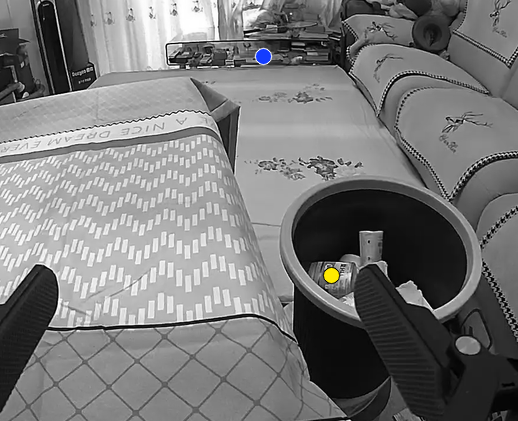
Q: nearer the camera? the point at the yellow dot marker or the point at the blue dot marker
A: The point at the yellow dot marker.
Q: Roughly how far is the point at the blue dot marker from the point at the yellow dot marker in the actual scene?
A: Approx. 2358 mm.
